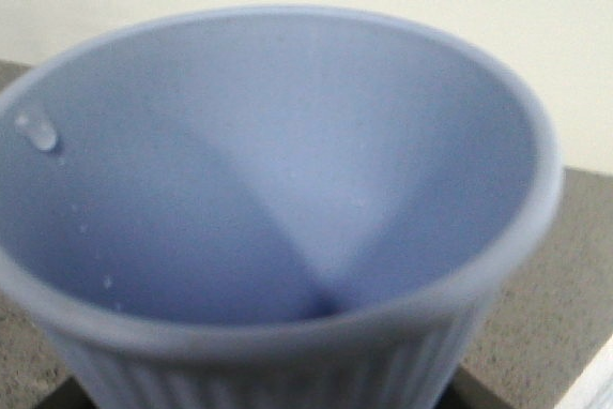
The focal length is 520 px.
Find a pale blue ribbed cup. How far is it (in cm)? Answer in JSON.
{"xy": [260, 216], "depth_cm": 13.1}
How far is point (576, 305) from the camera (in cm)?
31.5
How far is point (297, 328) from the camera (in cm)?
5.3
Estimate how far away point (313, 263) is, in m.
0.136
